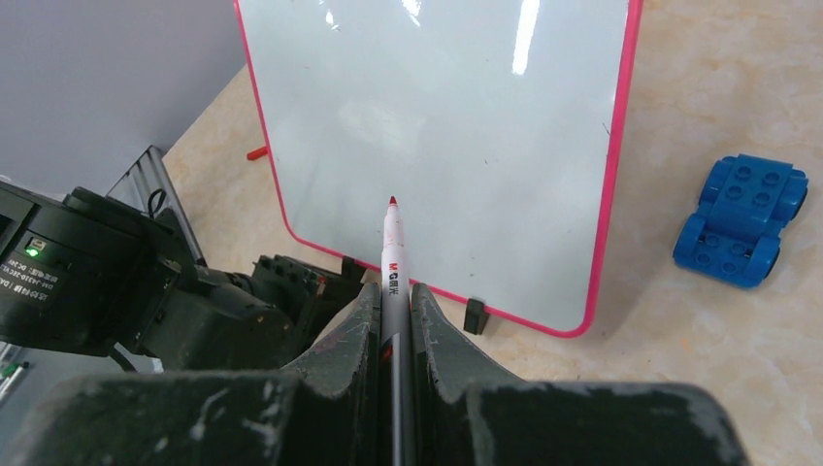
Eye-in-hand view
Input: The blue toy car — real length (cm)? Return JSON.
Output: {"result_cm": 9.1}
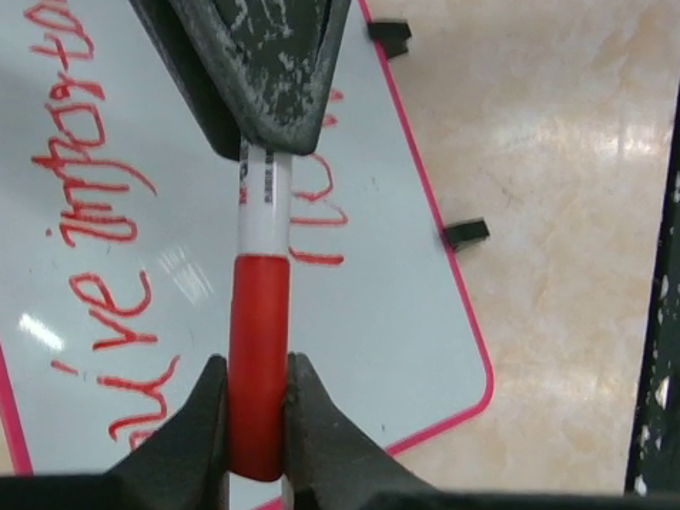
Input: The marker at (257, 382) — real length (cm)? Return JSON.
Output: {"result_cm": 6.2}
